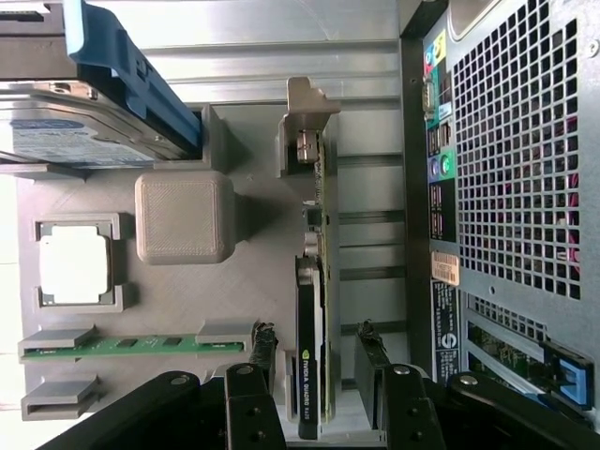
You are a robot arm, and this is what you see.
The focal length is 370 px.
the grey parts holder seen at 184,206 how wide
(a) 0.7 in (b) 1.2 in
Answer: b
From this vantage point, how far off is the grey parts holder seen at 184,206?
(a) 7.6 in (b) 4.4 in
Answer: b
